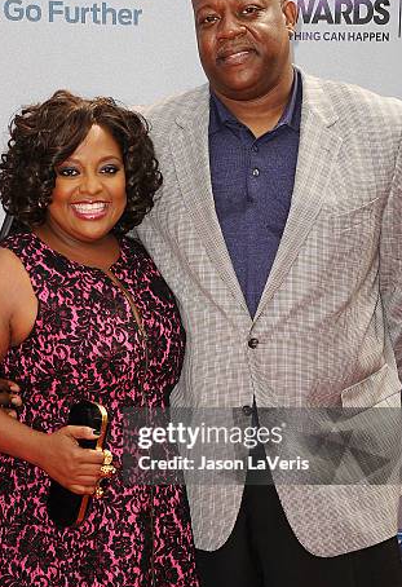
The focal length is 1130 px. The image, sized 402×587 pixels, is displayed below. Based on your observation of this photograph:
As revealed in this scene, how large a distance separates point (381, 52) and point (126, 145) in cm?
102

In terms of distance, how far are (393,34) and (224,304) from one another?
1.10 m

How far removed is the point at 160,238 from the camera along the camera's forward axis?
7.36ft

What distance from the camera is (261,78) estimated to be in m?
2.14

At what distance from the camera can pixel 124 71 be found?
2837mm

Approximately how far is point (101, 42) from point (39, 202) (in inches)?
36.0

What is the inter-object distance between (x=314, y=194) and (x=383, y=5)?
0.94m

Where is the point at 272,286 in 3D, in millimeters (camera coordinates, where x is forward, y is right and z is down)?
(2080, 130, -13)

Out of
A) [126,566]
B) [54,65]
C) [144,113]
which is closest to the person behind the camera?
[126,566]

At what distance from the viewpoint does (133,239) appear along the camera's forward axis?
2.26m

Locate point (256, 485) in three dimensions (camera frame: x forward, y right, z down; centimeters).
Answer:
(212, 10, 36)

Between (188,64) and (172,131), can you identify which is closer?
(172,131)

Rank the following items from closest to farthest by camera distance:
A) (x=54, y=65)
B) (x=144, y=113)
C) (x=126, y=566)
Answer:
(x=126, y=566) → (x=144, y=113) → (x=54, y=65)

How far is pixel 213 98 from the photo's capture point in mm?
2262

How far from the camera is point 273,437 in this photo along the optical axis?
212 centimetres

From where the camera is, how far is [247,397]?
2.12 metres

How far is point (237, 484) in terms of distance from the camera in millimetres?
2117

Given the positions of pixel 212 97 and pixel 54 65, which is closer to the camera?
pixel 212 97

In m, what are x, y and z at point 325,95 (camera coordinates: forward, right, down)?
(2.25, 0.25, -0.39)

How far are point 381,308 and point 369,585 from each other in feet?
1.84

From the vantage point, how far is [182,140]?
2.26m

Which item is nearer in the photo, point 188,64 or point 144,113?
point 144,113

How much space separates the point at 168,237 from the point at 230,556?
626 millimetres
